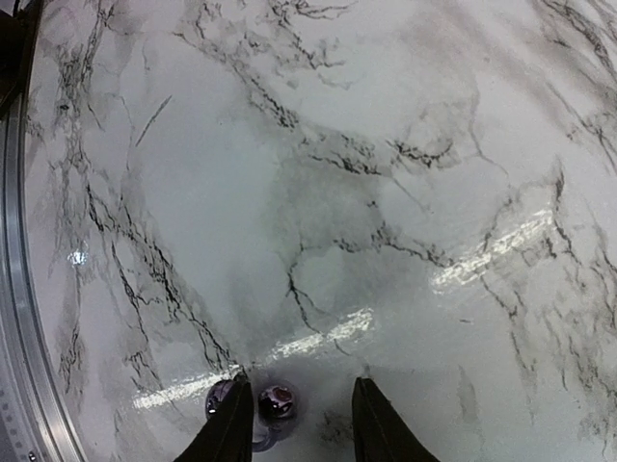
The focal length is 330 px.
Q: what depth is point (400, 34) at
Round it.
A: Approx. 4 inches.
Q: Determine whether point (349, 373) is positioned at a distance of less than 9 inches from the camera.
A: Yes.
Q: From where this photo was taken, how far away is point (390, 383)? Round it.
A: Approx. 4 inches.
Q: Can you measure point (336, 49) to point (400, 34)? Round it.
A: Approx. 1 inch.
Q: depth of point (336, 49)
Round it.
A: Approx. 5 inches.
Q: Checking: how far is point (377, 28) from my camera right now? Round it.
A: Approx. 4 inches.
Q: Which has the larger distance to the camera, point (235, 53) or point (413, 203)?
A: Point (235, 53).
